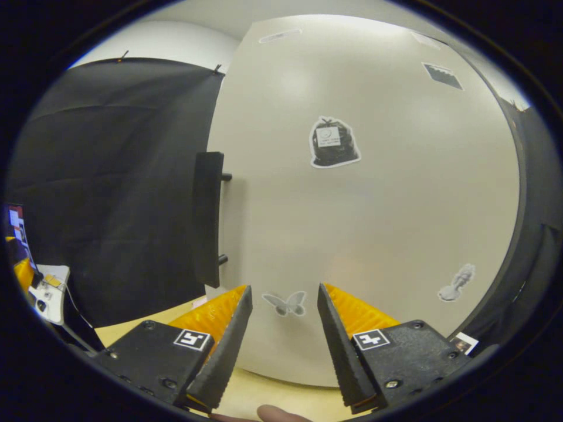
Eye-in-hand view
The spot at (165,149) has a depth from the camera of 0.689m.
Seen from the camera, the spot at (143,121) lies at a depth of 0.643m.
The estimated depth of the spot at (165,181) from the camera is 0.702m.
